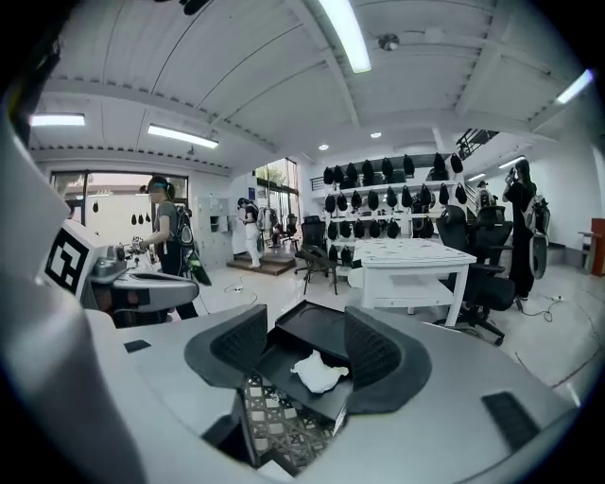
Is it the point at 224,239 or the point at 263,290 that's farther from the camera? the point at 224,239
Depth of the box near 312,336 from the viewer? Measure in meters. approx. 0.31 m
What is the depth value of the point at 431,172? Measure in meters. approx. 1.50 m
